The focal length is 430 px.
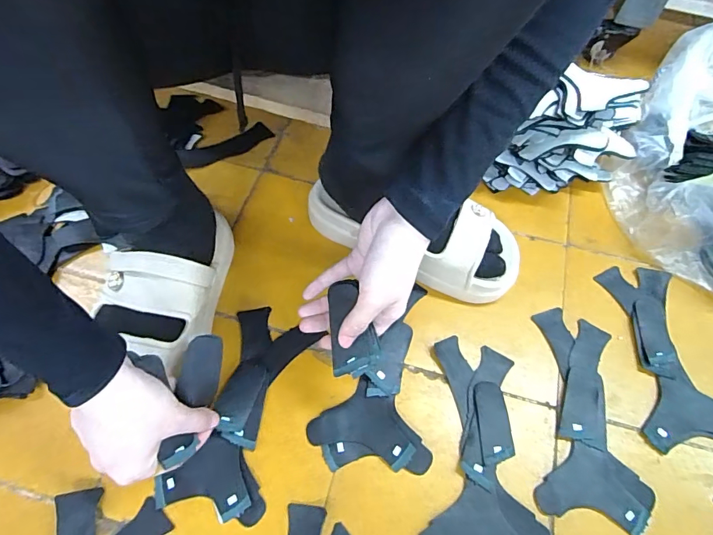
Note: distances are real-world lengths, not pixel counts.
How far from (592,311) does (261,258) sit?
37.8 centimetres

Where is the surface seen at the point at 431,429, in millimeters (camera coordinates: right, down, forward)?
(73, 157, 420)

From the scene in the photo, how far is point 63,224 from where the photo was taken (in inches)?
20.36

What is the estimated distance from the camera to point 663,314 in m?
0.472

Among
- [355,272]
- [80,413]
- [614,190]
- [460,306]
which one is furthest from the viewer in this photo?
[614,190]

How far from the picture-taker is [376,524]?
38.2cm

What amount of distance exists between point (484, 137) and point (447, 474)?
299 millimetres

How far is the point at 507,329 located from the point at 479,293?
0.053 meters

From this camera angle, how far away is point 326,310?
1.266 ft

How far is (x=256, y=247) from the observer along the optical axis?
513 mm

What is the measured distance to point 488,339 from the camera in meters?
0.464

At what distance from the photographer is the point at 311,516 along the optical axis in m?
0.384

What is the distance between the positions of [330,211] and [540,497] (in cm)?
34.9

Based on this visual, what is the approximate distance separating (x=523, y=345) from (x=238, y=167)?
0.409 m

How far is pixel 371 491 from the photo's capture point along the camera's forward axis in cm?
39.5

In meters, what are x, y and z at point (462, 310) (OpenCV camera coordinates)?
(0.118, 0.047, 0.481)

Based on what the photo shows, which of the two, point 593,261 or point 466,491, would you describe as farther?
point 593,261

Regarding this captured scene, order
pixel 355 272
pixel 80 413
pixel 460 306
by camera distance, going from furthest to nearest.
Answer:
pixel 460 306 → pixel 355 272 → pixel 80 413

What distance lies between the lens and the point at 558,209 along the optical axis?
0.547 m

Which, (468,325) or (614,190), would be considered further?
(614,190)

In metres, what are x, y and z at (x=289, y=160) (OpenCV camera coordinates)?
(-0.087, -0.139, 0.567)

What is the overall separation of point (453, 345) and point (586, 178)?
11.18 inches

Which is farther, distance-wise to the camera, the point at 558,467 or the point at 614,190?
the point at 614,190
